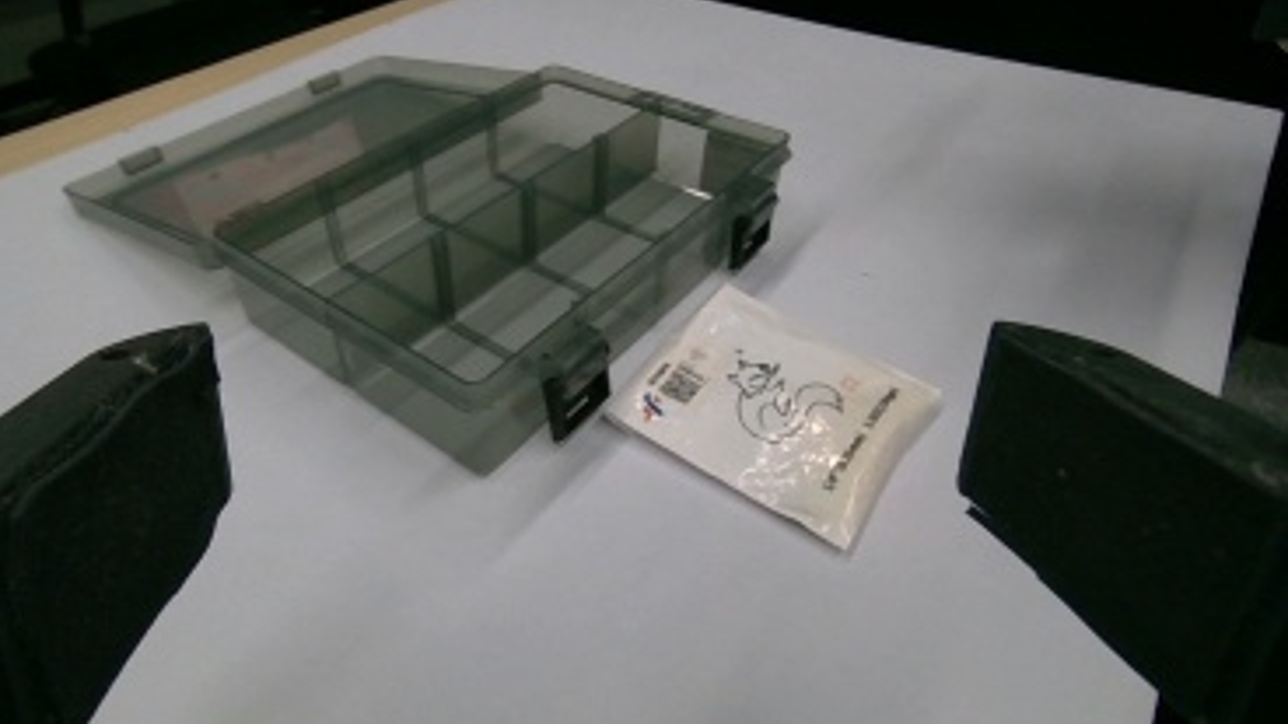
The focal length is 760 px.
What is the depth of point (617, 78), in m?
0.467
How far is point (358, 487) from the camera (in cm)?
23.2
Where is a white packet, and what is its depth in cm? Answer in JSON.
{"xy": [775, 407], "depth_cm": 24.8}
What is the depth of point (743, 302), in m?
0.281
